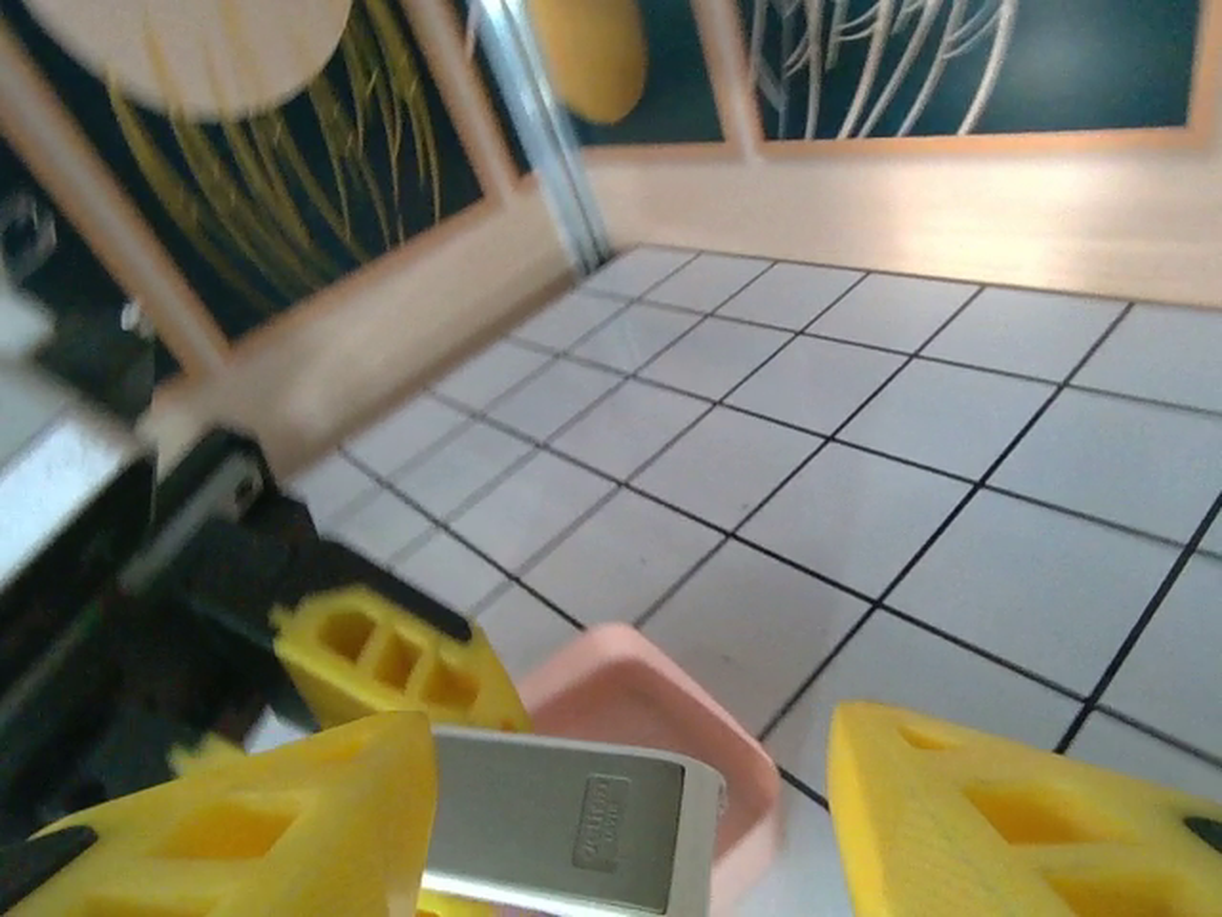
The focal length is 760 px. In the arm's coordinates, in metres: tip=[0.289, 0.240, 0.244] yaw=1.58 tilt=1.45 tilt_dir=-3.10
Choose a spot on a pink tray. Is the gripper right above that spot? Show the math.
Pink tray: at (608, 688)
Where the gripper would land: (712, 909)
Error right in the image ≈ -0.074 m
Error up in the image ≈ 0.196 m
Image right, in the arm's axes = (cos(yaw), sin(yaw)) = (cos(1.58), sin(1.58)) = (-0.009, 1.000)
Image up, in the arm's axes = (-sin(yaw), cos(yaw)) = (-1.000, -0.009)
Move = error right × image right + error up × image up = -0.074 × (-0.009, 1.000) + 0.196 × (-1.000, -0.009) = (-0.195, -0.076) m
Goal = tip + move = (0.289, 0.240) + (-0.195, -0.076) = (0.094, 0.164) m
Length of the move = √((-0.195)² + (-0.076)²) = 0.209 m
Lined up (within 0.02 m)? 0.209 ≥ 0.02, so no
